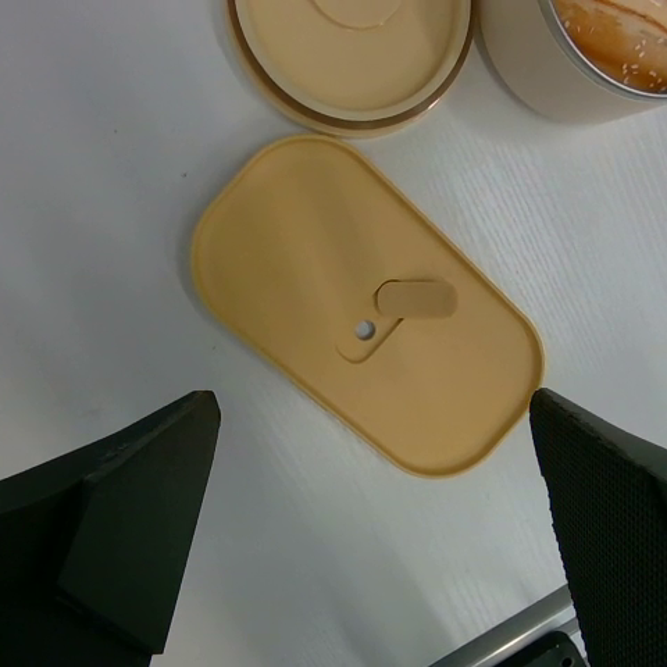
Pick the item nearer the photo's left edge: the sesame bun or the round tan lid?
the round tan lid
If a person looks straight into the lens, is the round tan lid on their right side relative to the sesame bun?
yes
